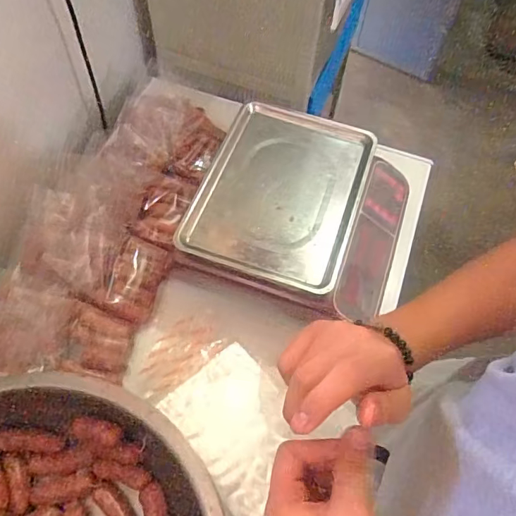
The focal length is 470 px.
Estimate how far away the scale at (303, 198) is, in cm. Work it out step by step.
Edge pixels: (204, 175), (410, 248)
Actual span ≈ 36.5 cm
Span in the image = √((410 - 204)² + (248 - 175)²) = 219 px
Distance from the camera = focal length · actual span / span in the image = 470 · 36.5 / 219 = 78.3 cm
